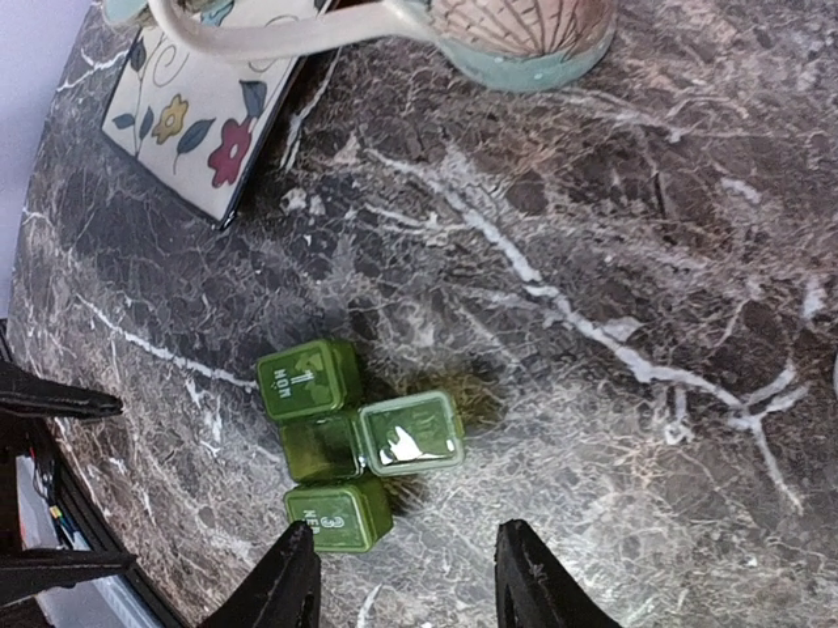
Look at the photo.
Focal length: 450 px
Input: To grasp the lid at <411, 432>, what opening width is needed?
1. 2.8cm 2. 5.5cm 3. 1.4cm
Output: 1. 2.8cm
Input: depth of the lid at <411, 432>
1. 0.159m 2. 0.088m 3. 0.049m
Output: 1. 0.159m
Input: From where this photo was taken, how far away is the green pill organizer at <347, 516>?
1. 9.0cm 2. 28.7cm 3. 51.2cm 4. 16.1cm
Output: 4. 16.1cm
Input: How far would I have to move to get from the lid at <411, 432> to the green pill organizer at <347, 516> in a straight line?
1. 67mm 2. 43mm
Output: 2. 43mm
